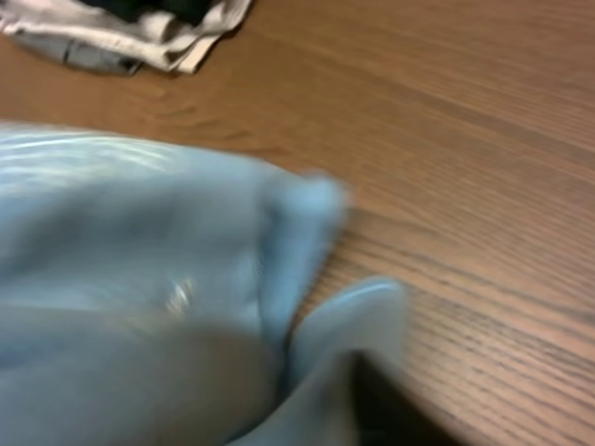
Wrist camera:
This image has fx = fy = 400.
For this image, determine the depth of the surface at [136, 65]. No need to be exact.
Approximately 38 centimetres.

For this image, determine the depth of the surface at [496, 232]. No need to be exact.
Approximately 27 centimetres.

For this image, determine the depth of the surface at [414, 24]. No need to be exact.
Approximately 33 centimetres.

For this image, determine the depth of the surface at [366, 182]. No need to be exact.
Approximately 30 centimetres.

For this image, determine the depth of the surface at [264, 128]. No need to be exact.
Approximately 33 centimetres.

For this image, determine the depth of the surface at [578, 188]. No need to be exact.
Approximately 27 centimetres.

